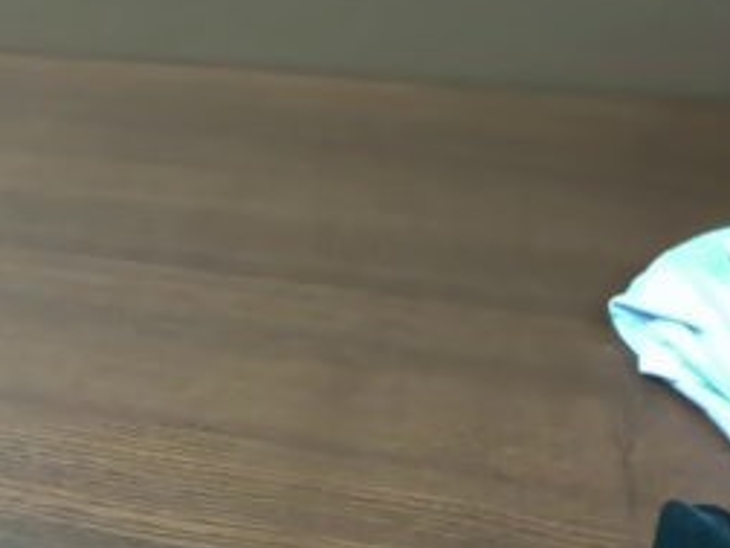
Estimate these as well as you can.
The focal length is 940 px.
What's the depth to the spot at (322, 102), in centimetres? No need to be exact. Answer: 58
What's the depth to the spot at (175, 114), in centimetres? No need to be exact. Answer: 56
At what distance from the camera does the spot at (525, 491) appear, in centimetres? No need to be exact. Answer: 34
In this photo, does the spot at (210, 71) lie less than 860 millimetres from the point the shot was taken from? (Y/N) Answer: Y
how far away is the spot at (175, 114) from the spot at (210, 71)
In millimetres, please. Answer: 68
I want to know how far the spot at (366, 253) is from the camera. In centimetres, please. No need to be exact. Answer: 45
